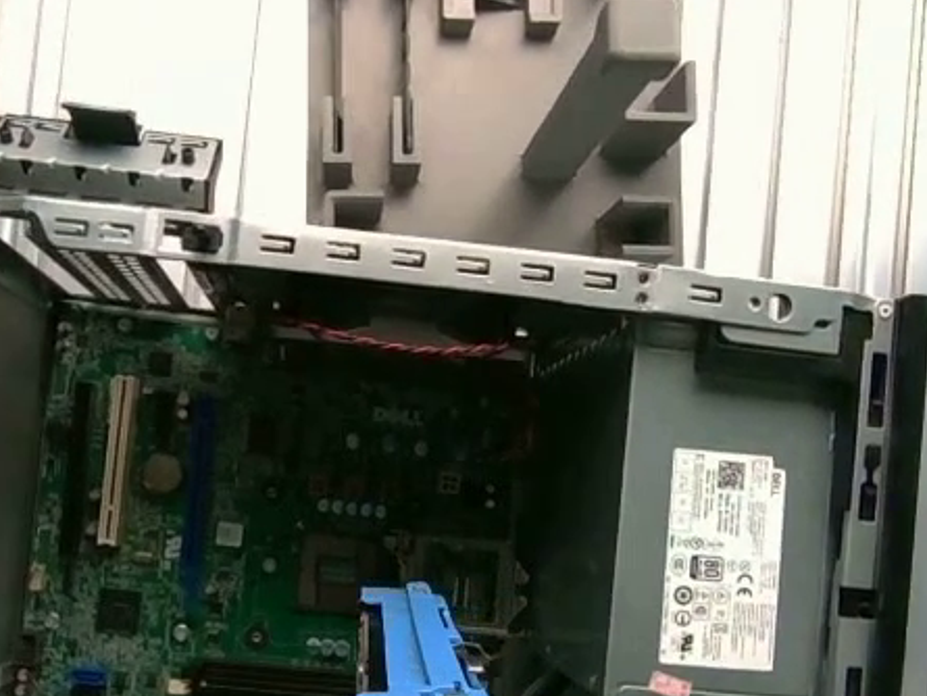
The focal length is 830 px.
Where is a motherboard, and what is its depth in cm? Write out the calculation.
Position in the image: (232, 482)
Endpoints: (34, 535), (514, 590)
Size in pixels = √((514 - 34)² + (590 - 535)²) = 483 px
True size ≈ 24.4 cm
Depth = focal length · true size / size in pixels = 830 · 24.4 / 483 = 41.9 cm
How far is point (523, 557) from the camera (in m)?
0.41
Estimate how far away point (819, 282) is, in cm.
46.8
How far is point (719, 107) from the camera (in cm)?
46.7
